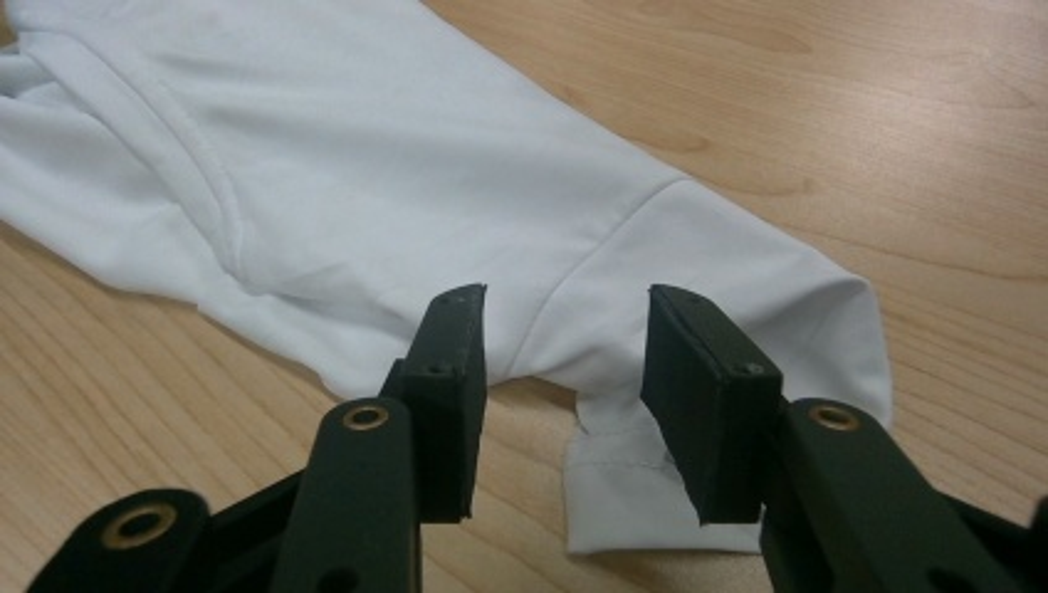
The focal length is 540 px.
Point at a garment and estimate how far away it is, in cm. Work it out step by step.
Pixel: (292, 166)
Edges: (342, 395), (523, 80)
Span in the image = sqrt((523 - 342)^2 + (395 - 80)^2) = 363 px
Real span ≈ 9.0 cm
Distance from the camera = focal length * real span / span in the image = 540 * 9.0 / 363 = 13.4 cm
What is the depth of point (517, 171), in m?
0.11
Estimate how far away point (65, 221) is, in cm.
17.1
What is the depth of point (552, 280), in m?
0.10
